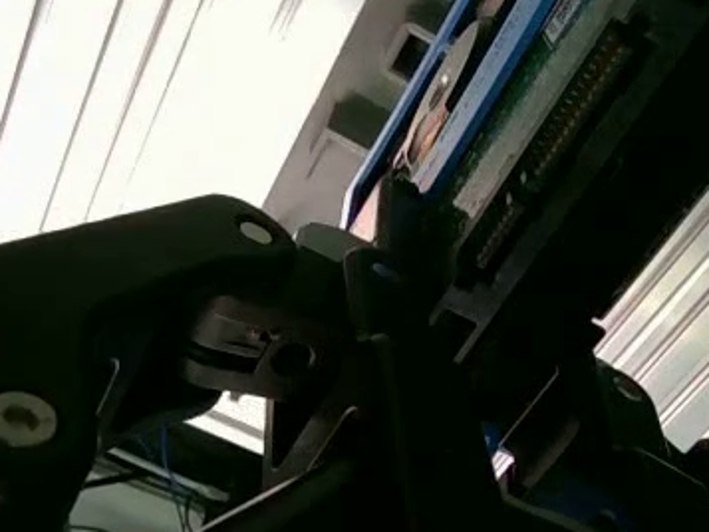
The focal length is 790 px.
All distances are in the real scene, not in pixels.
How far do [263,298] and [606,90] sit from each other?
0.186 ft

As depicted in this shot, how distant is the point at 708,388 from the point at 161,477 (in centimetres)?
116.5

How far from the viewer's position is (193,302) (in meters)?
0.103

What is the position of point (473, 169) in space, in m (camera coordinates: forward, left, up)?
(0.147, -0.022, 0.018)

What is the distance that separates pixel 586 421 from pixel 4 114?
45.5 centimetres

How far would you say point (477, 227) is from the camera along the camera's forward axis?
126mm

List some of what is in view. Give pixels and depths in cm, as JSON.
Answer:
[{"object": "disk", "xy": [545, 68], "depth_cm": 13.2}]

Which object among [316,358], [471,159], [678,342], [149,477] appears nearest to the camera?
[316,358]

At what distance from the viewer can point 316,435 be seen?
0.102 m

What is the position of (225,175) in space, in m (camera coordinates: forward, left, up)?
(0.490, 0.078, 0.054)

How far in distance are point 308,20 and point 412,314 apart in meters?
0.364

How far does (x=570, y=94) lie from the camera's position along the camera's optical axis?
0.378 feet

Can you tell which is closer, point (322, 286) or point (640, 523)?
point (640, 523)

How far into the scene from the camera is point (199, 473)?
143.7 cm

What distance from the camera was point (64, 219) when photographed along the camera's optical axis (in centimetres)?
51.4

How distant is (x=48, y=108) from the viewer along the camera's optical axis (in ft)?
1.573

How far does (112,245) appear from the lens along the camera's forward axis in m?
0.098

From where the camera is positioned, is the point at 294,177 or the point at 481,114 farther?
the point at 294,177
